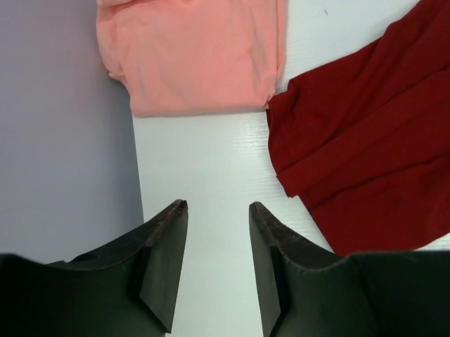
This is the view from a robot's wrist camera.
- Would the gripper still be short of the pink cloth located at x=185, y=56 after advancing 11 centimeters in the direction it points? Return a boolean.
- true
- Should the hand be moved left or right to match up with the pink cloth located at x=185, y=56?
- That's left.
